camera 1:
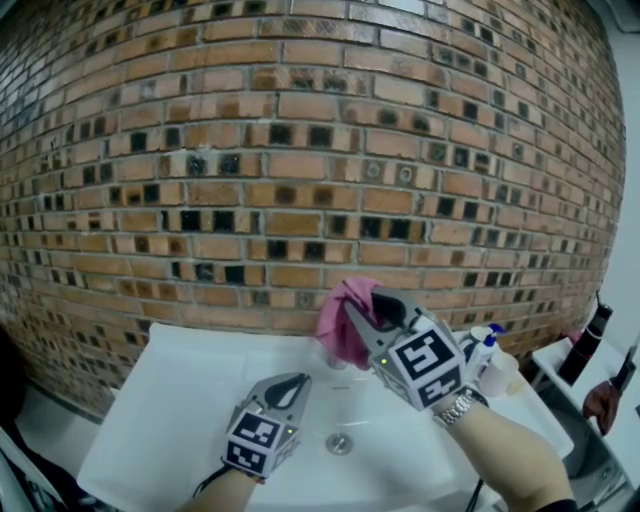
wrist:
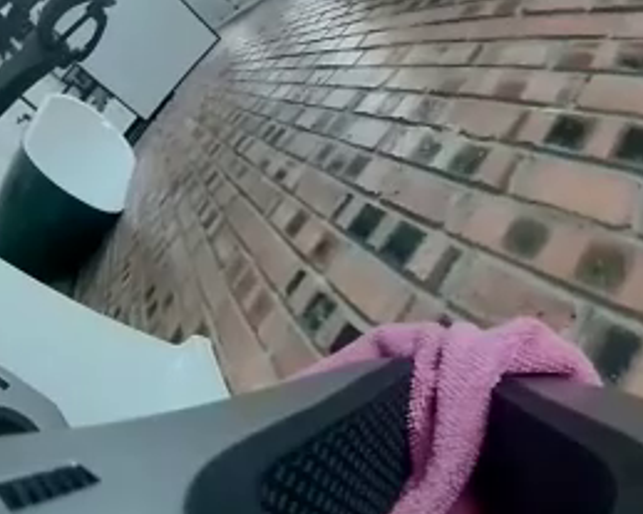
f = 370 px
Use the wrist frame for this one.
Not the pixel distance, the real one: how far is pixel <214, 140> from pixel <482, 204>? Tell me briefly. The straight-line distance between pixel <214, 140> and pixel <482, 204> is 108.7 centimeters.
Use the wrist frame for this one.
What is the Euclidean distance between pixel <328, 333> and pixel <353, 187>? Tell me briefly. The Euclidean distance from pixel <328, 333> to pixel <353, 187> measures 20.9 centimeters.
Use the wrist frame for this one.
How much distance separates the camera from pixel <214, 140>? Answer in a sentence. Relative to the camera, pixel <214, 140> sits at a depth of 124.5 centimeters.
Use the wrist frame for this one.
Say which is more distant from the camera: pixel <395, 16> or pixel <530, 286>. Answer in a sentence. In terms of distance to the camera, between pixel <395, 16> and pixel <530, 286> the larger belongs to pixel <395, 16>.
